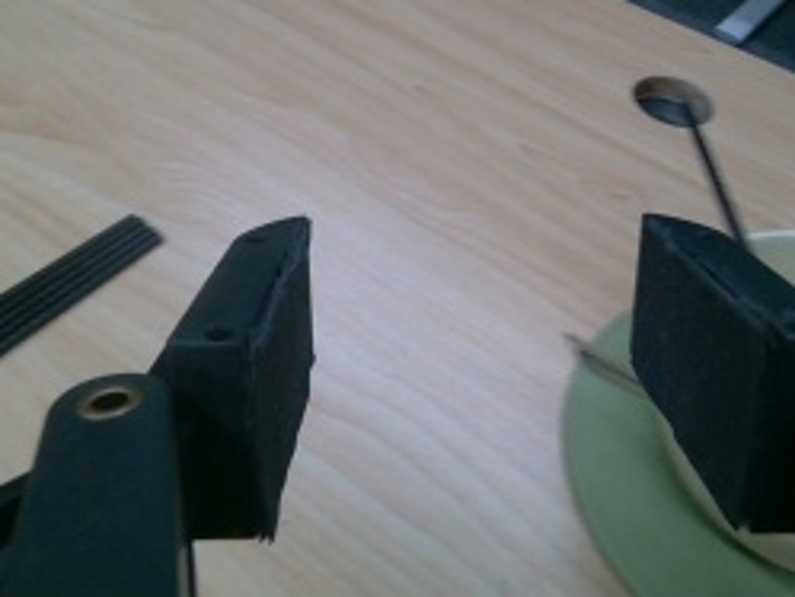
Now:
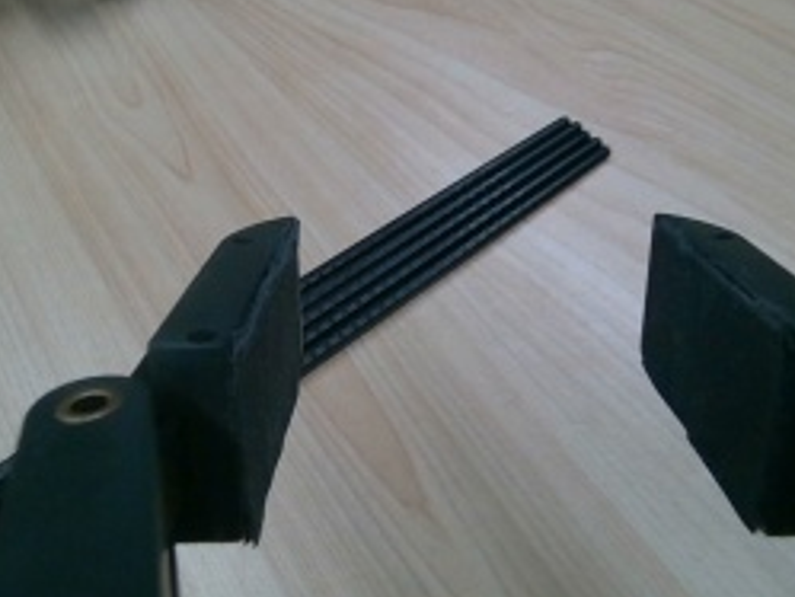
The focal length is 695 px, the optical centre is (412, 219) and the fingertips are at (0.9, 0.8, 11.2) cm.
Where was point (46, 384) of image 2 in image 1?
out of view
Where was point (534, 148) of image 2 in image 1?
[106, 239]
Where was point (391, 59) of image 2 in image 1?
[2, 176]
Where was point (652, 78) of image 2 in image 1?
[208, 179]
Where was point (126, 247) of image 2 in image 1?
out of view
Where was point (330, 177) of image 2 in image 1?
out of view
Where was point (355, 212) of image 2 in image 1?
out of view
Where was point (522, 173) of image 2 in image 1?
[93, 259]
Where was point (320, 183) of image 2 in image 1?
out of view
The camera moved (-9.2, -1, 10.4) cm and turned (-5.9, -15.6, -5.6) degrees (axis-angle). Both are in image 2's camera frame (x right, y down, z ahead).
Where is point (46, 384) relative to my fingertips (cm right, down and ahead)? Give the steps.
Match in image 1: out of view, so can't triangulate
Depth ≈ 20.5 cm
Right of the camera = (x - centre x) · depth / focal length = (46 - 412) · 20.5 / 695 = -10.8 cm
Down from the camera = (y - centre y) · depth / focal length = (384 - 219) · 20.5 / 695 = 4.9 cm
Offset = (right, down, depth) - fingertips = (-10.8, 4.9, 20.5) - (0.9, 0.8, 11.2) = (-11.7, 4.1, 9.3) cm
Between the fingers? no
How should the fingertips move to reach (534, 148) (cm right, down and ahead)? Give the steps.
Match in image 1: (106, 239)
Lens distortion: small
Without the rotation = (106, 239) rotated by (5.9, 15.6, 5.6) degrees = (314, 149)
Shift in x = 314 - 534 = -220 px
Pixels from centre = 314 - 412 = -98 px
Depth = (focal length · move right - pixels from centre · move ahead) / shift = (695 · (-9.2) - (-98) · 10.4) / (-220) = (-6394 - (-1019.2)) / (-220) = -5374.8 / (-220) = 24.4 cm
Right of the camera = (x - centre x) · depth / focal length = (534 - 412) · 24.4 / 695 = 4.3 cm
Down from the camera = (y - centre y) · depth / focal length = (148 - 219) · 24.4 / 695 = -2.5 cm
Offset = (right, down, depth) - fingertips = (4.3, -2.5, 24.4) - (0.9, 0.8, 11.2) = (3.4, -3.3, 13.2) cm
Between the fingers? no
